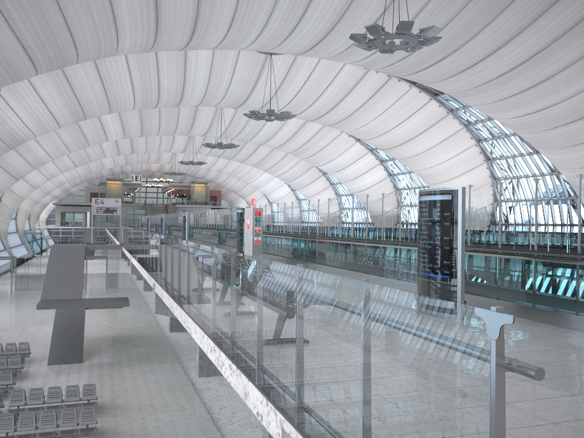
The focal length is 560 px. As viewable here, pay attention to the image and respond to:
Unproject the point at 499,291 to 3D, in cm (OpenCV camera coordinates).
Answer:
(325, 114, 882)

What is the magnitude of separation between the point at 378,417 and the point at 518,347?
4204 mm

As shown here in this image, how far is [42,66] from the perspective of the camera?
28584mm

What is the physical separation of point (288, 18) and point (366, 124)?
939 inches

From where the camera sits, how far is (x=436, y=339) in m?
2.17

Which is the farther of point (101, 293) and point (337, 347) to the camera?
point (101, 293)

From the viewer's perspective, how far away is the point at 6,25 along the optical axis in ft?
79.7

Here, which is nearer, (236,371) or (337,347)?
(337,347)

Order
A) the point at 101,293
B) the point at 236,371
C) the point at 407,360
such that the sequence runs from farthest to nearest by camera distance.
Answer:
the point at 101,293 → the point at 236,371 → the point at 407,360

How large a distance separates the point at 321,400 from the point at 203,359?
2095cm

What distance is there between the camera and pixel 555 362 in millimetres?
5557

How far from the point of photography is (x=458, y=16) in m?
30.4

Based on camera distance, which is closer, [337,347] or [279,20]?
[337,347]

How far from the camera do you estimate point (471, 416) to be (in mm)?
1961

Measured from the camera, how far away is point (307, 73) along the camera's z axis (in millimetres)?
45794

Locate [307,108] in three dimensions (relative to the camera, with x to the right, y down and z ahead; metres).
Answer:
(1.43, -9.96, 50.76)

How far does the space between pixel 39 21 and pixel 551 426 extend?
1052 inches

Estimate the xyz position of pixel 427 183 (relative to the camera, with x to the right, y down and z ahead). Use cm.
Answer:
(1425, -375, 5926)

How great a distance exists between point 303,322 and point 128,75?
4225 centimetres

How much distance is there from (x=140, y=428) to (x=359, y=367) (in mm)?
16272

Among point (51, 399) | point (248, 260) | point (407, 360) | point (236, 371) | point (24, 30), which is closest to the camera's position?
point (407, 360)

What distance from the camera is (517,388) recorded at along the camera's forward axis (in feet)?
15.3

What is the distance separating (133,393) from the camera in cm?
2073
